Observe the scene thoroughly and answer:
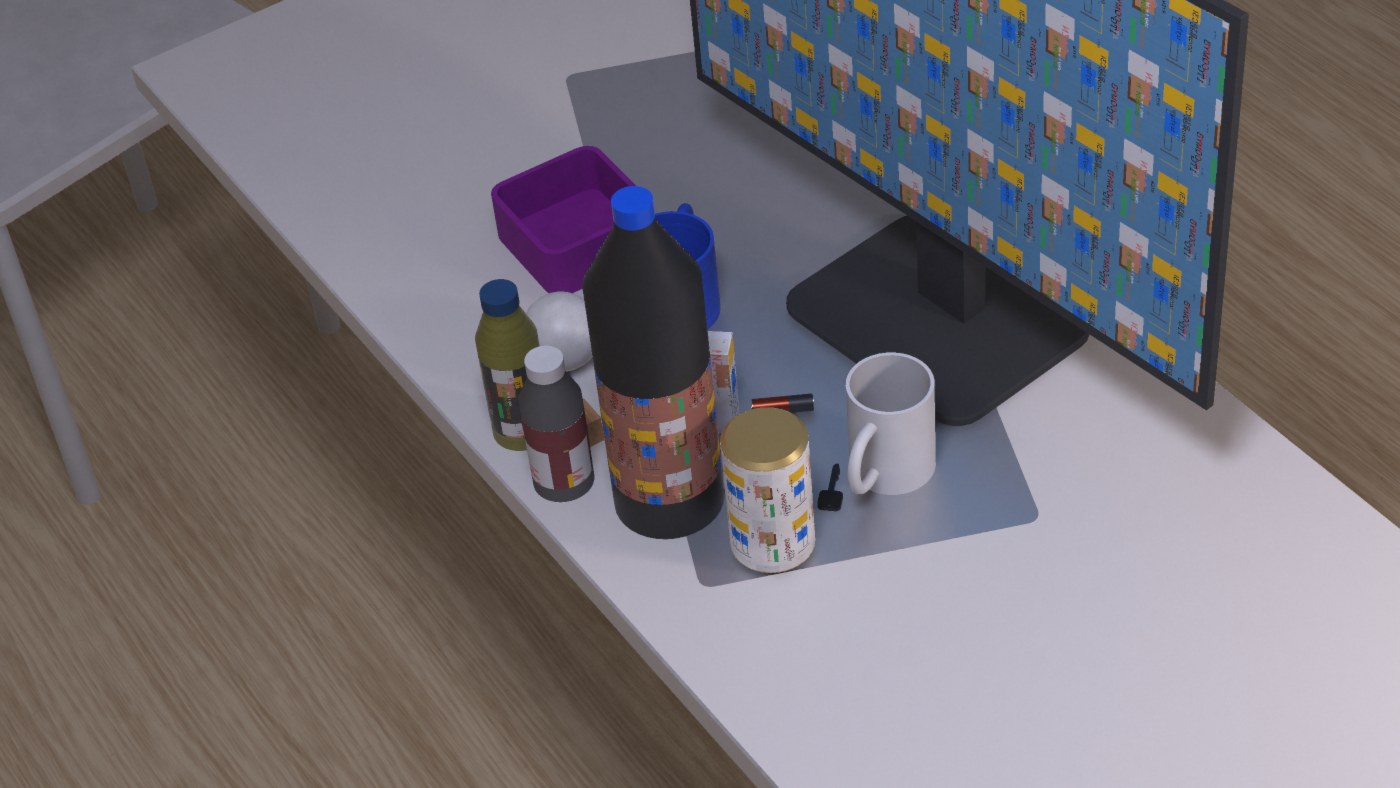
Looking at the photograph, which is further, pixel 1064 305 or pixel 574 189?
pixel 574 189

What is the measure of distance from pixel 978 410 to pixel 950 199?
0.564 ft

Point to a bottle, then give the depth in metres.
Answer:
[504,358], 2.006 metres

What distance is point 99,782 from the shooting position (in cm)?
275.1

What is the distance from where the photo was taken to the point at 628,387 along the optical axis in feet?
6.18

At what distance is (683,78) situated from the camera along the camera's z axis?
2.41 m

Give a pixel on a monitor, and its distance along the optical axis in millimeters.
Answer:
(1007, 175), 1953 millimeters

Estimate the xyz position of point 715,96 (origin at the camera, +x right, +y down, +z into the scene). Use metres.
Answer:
(0.015, -0.279, 2.391)

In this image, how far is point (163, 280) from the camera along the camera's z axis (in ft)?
10.93

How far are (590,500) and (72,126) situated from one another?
1066mm

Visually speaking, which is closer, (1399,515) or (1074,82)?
(1074,82)

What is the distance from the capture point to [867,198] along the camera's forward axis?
2270 mm

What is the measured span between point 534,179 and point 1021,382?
0.48 meters

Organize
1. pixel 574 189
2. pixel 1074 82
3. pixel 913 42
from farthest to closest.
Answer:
pixel 574 189 > pixel 913 42 > pixel 1074 82

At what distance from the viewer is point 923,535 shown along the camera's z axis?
198.0cm

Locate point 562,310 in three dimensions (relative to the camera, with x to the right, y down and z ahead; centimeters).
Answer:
(-11.3, -6.9, 209.9)

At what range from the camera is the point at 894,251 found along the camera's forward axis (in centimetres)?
220.2

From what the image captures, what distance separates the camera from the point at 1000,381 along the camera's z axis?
208.0 centimetres

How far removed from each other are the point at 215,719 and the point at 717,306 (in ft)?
3.09
